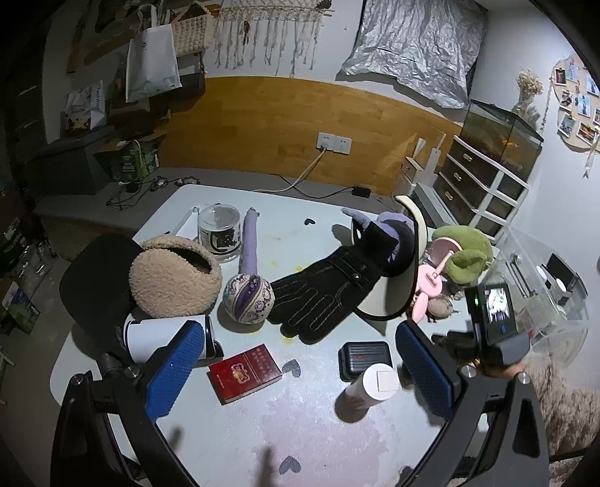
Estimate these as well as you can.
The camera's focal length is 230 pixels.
**Question:** What's the distance from my viewpoint to pixel column 341, row 272 (cm)? Just the number.
**Answer:** 40.7

**Question:** what is distance of pixel column 411, row 313 to the camera
I need it in cm. Just the number.
**Answer:** 38.5

**Question:** How far does the camera sit from pixel column 310, row 156 (cm)? Just the number.
**Answer:** 104.3

**Question:** Given pixel column 410, row 274 and pixel column 417, row 342, return the one closer to the camera.
**Answer:** pixel column 417, row 342

**Question:** What is the direct line distance between pixel column 411, row 313 and pixel column 341, row 272 (cm)? Just the number.
**Answer:** 15.7

**Question:** distance camera pixel column 267, row 196
I need it in cm. Just the number.
**Answer:** 63.1

**Question:** For the log: distance between pixel column 267, row 196 and pixel column 310, row 156 (cm)? Just the number.
**Answer:** 53.9

